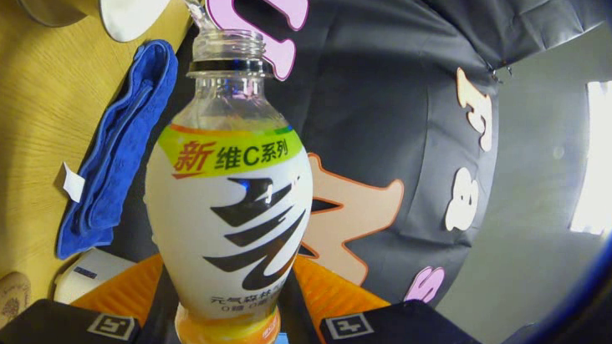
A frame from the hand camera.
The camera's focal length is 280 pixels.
what is distance of the surface at (x=276, y=69) to the camera
Answer:
Somewhere near 668mm.
Can you see whether the surface at (x=341, y=171) or the surface at (x=160, y=316) is farther from the camera?
Answer:
That would be the surface at (x=341, y=171).
Distance from camera: which is greater, the surface at (x=323, y=276) or the surface at (x=153, y=290)?
Answer:
I think the surface at (x=323, y=276).
Who's farther from the camera here, the surface at (x=151, y=272) or the surface at (x=102, y=305)?
Answer:
the surface at (x=151, y=272)
Distance from the surface at (x=102, y=305) to the surface at (x=323, y=276)?
Answer:
Just about 96mm.
